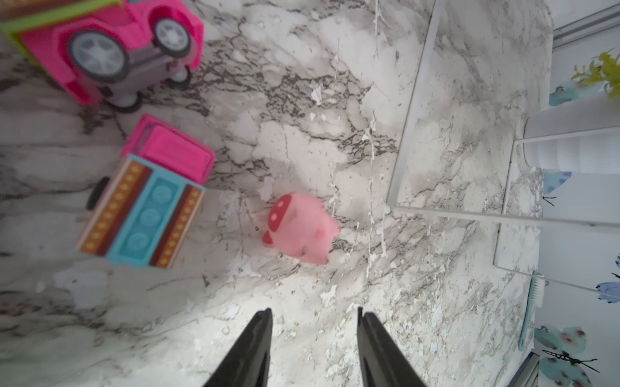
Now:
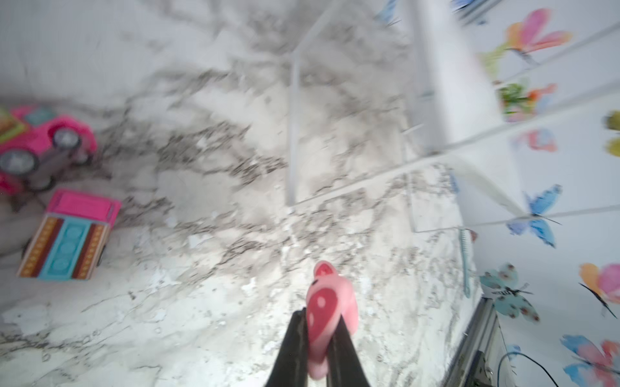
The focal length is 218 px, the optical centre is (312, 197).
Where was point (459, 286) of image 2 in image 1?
[515, 336]
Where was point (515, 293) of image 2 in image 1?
[574, 363]
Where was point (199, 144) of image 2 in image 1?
[313, 95]
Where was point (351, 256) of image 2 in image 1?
[431, 281]
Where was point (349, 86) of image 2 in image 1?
[480, 63]
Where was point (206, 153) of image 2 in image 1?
[319, 110]
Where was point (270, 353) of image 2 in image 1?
[332, 378]
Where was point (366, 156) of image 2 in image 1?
[475, 160]
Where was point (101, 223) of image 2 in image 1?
[197, 188]
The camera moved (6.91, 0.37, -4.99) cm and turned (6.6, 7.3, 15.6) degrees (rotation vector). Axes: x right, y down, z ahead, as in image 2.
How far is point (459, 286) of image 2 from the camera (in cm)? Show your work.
Same point in image 1: (515, 336)
Lens distortion: small, but non-square pixels can throw off triangulation
Depth by eye ≈ 50.7 cm
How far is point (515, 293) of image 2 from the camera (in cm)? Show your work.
Same point in image 1: (574, 363)
Lens distortion: small, but non-square pixels can throw off triangulation
Depth by eye ≈ 60.3 cm
